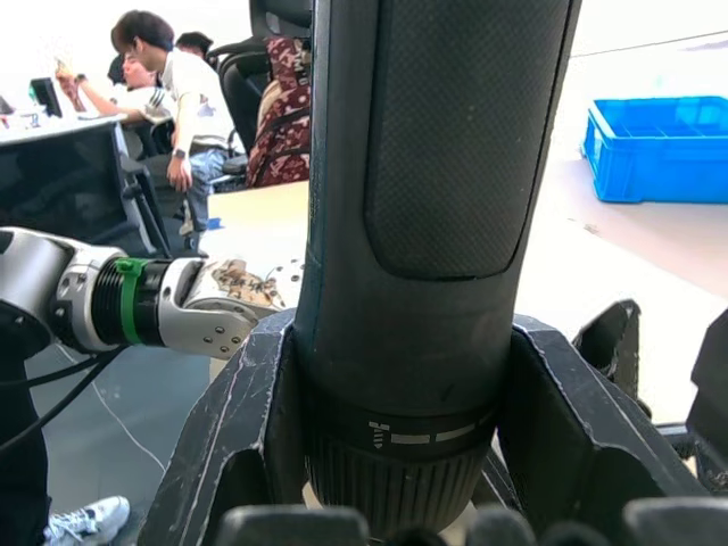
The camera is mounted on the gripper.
Prompt: Which of the two, the spot at x=515, y=264 or the spot at x=34, y=242, is further from the camera?
Response: The spot at x=34, y=242

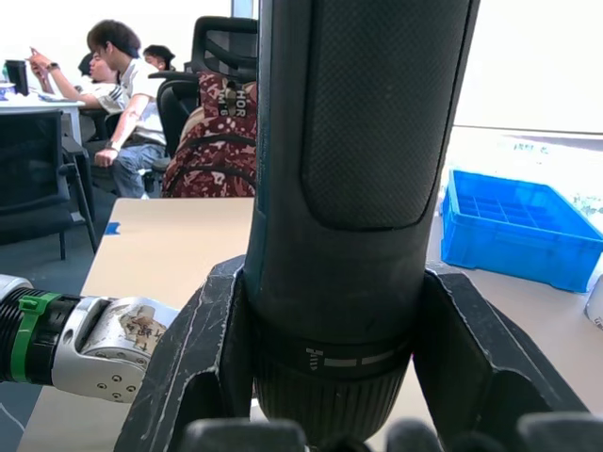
Prompt: Which of the two, the spot at x=415, y=264 or the spot at x=200, y=128, is further from the camera?
Response: The spot at x=200, y=128

